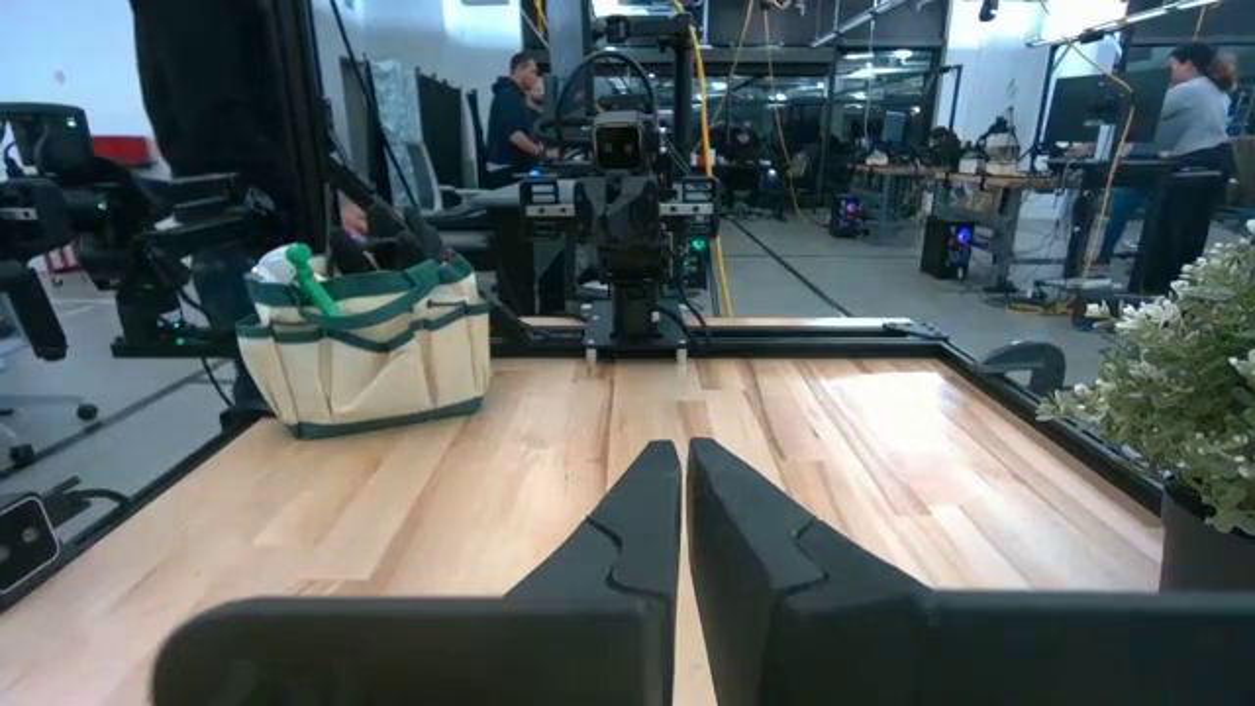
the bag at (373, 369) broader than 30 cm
nope
